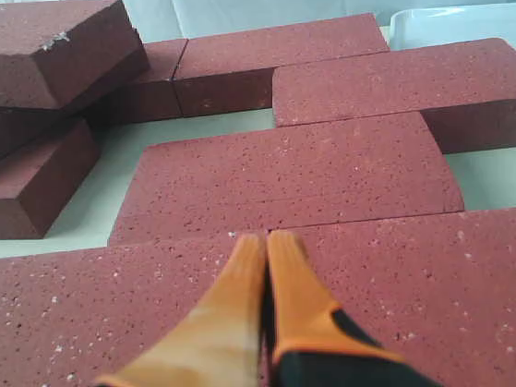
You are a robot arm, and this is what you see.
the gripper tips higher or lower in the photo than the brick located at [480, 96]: lower
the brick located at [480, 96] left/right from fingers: right: 7.0 in
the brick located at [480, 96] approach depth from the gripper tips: 10.6 in
